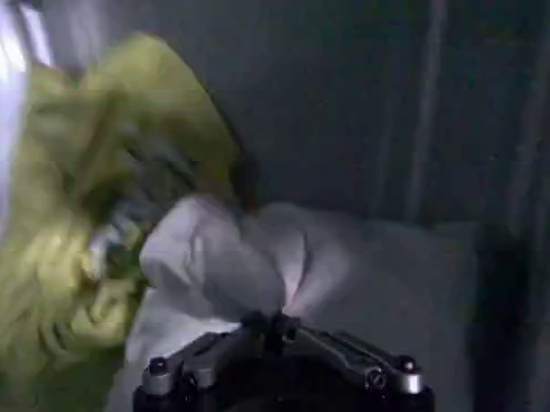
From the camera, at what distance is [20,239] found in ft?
1.112

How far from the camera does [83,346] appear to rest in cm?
23.9

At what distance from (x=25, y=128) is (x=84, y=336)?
0.244 metres

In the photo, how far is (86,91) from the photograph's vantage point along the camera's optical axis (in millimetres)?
318

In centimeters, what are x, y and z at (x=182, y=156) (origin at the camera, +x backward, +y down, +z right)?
(-27.7, -3.8, -7.1)

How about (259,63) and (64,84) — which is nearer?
(259,63)

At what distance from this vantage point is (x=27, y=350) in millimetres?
271

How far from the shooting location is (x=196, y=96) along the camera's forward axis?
27.3cm

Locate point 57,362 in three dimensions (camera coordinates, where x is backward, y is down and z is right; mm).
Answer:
(-254, 113, -157)

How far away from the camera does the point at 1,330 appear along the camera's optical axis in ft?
0.957

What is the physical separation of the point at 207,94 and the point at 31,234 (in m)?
0.222

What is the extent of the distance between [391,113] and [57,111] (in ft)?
0.990

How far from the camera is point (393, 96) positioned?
0.635 ft

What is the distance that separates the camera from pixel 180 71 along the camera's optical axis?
281 millimetres

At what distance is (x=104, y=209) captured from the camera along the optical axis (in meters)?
0.301

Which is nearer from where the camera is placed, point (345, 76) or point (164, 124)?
point (345, 76)

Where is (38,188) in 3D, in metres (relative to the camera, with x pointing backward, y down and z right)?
(-0.345, -0.017, -0.232)

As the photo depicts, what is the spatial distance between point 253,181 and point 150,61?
14.0cm

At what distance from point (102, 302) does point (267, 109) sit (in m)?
0.166

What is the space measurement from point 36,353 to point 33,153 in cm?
19.6

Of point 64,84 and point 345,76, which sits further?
point 64,84
